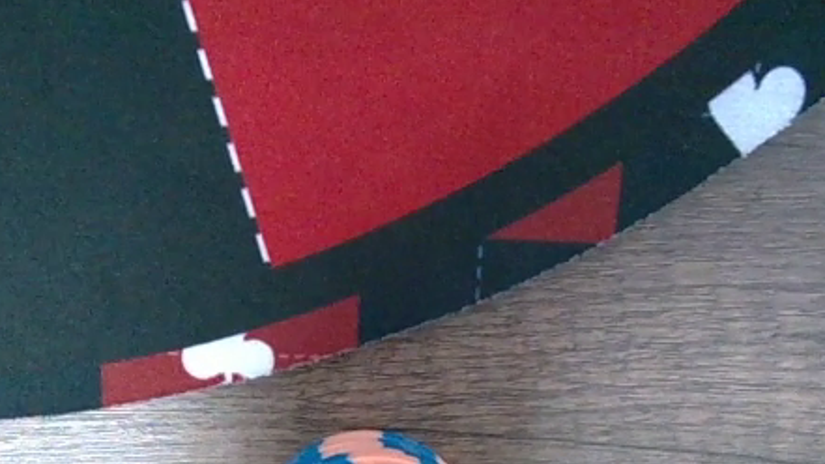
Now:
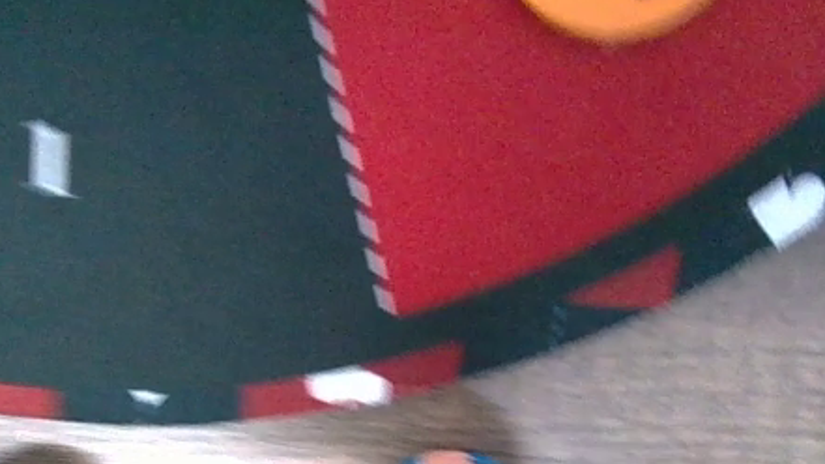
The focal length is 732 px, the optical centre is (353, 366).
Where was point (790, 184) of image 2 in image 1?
[757, 73]
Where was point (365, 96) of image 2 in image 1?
out of view
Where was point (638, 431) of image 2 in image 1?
[588, 394]
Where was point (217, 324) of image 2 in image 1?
[61, 290]
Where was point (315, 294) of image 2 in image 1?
[177, 246]
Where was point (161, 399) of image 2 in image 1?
[2, 386]
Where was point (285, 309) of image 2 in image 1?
[142, 266]
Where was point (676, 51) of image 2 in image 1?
out of view
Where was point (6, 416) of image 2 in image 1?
out of view
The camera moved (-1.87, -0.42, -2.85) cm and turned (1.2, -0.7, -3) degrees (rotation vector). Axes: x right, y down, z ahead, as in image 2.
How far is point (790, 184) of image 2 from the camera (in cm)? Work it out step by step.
Same point in image 1: (757, 73)
Lens distortion: small
With the camera's turn undone = (757, 73) rotated by (-1.2, 0.7, 3) degrees = (780, 110)
Shift in y = 110 - 184 = -74 px
Pixels from centre = 110 - 366 = -256 px
Depth = (focal length * move down - pixels from centre * move ahead) / shift = (732 * (-0.42) - (-256) * (-2.85)) / (-74) = (-307.44 - 729.6) / (-74) = -1037.04 / (-74) = 14.0 cm
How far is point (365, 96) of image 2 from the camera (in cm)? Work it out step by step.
Same point in image 1: out of view, so can't triangulate
Depth ~ 14.3 cm
